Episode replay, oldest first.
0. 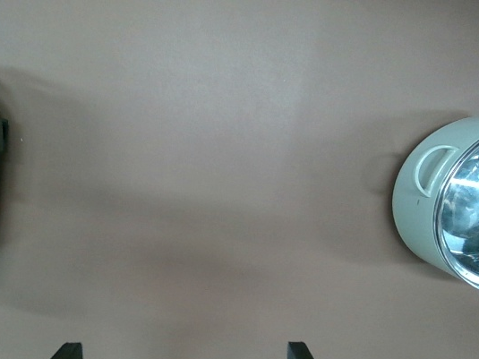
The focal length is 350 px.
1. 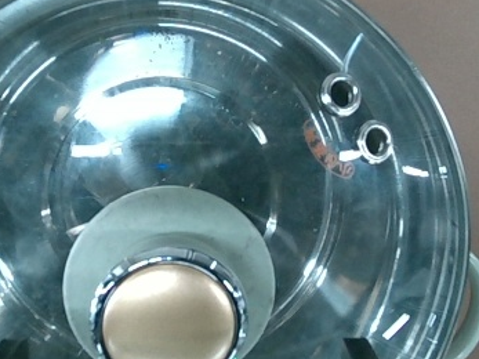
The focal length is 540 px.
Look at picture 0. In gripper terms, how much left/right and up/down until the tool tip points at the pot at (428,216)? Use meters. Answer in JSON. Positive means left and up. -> {"left_m": -0.315, "up_m": 0.038}
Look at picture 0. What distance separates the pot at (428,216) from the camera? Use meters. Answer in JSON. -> {"estimate_m": 0.477}
